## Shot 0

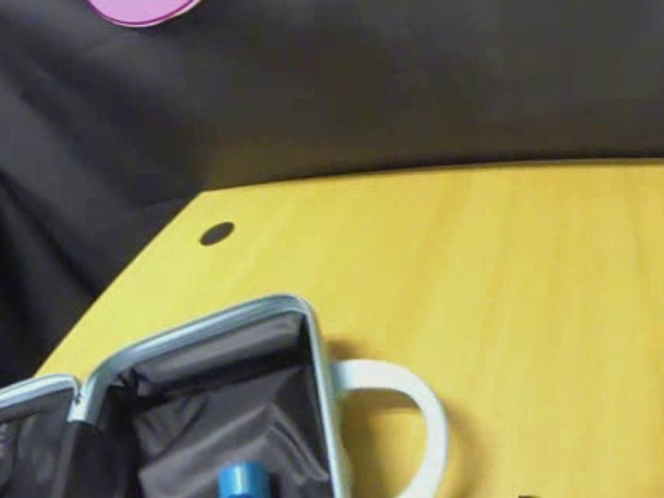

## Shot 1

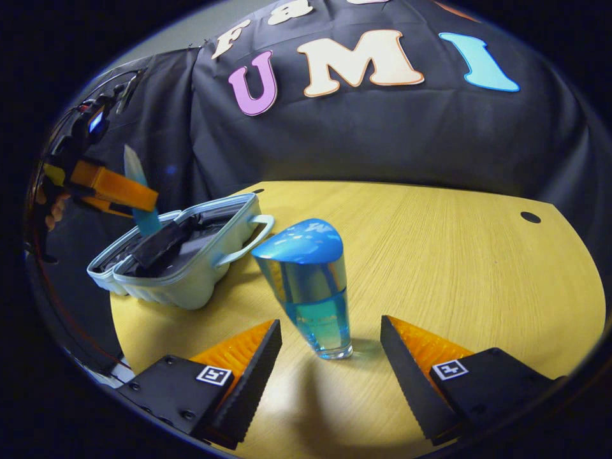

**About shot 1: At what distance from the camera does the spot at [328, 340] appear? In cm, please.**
approx. 12.7 centimetres

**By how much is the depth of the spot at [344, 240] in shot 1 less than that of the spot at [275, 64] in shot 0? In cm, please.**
24.1 centimetres

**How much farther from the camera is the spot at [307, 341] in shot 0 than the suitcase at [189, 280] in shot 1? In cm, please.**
17.1 centimetres

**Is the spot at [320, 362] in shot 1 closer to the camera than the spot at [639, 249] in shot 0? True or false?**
true

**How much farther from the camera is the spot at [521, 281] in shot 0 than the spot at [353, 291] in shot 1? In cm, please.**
20.1 centimetres

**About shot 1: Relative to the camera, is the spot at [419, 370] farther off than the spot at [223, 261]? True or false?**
false

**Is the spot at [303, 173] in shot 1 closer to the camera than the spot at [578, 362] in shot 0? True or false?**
false

